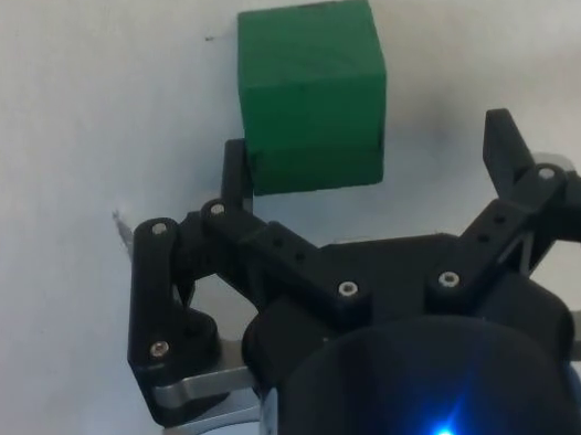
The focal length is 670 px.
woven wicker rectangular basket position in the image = not in frame
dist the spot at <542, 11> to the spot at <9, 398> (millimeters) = 375
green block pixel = <312, 92>
